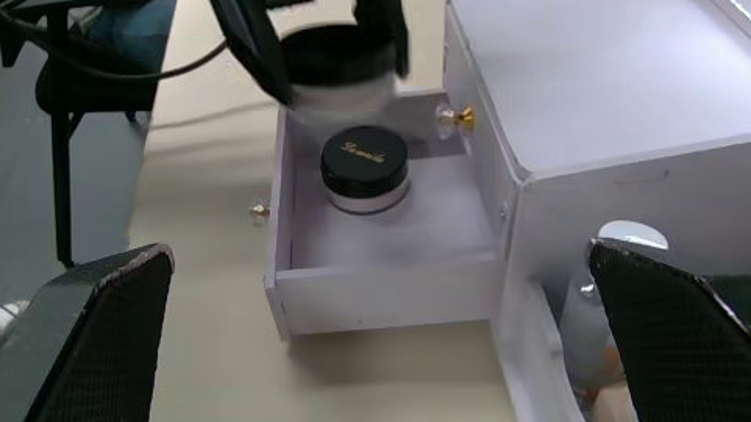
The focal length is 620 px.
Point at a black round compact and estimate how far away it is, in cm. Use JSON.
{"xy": [366, 160], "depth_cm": 36.0}
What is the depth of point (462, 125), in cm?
31.0
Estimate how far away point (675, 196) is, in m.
0.236
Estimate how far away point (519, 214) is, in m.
0.243
